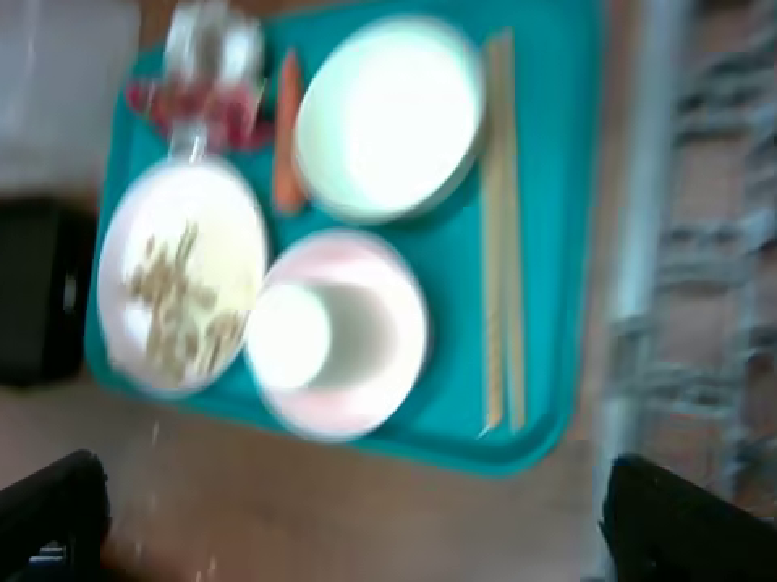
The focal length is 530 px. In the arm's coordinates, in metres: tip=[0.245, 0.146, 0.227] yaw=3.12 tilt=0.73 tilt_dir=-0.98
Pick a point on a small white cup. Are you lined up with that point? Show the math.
Small white cup: at (314, 337)
Spot straight below the gripper: (543, 402)
Error right in the picture ≈ -0.098 m
Error up in the picture ≈ 0.035 m
Picture right, in the arm's axes = (cos(yaw), sin(yaw)) = (cos(3.12), sin(3.12)) = (-1.000, 0.022)
Picture up, in the arm's axes = (-sin(yaw), cos(yaw)) = (-0.022, -1.000)
Move = error right × picture right + error up × picture up = -0.098 × (-1.000, 0.022) + 0.035 × (-0.022, -1.000) = (0.097, -0.037) m
Target = tip + move = (0.245, 0.146) + (0.097, -0.037) = (0.342, 0.109) m
Distance to move = √(0.097² + (-0.037)²) = 0.104 m
Lined up (within 0.02 m)? 0.104 ≥ 0.02, so no
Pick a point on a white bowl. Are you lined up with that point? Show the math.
White bowl: at (394, 102)
Spot straight below the gripper: (543, 402)
Error right in the picture ≈ -0.072 m
Error up in the picture ≈ 0.179 m
Picture right, in the arm's axes = (cos(yaw), sin(yaw)) = (cos(3.12), sin(3.12)) = (-1.000, 0.022)
Picture up, in the arm's axes = (-sin(yaw), cos(yaw)) = (-0.022, -1.000)
Move = error right × picture right + error up × picture up = -0.072 × (-1.000, 0.022) + 0.179 × (-0.022, -1.000) = (0.068, -0.181) m
Target = tip + move = (0.245, 0.146) + (0.068, -0.181) = (0.313, -0.035) m
Distance to move = √(0.068² + (-0.181)²) = 0.193 m
Lined up (within 0.02 m)? 0.193 ≥ 0.02, so no
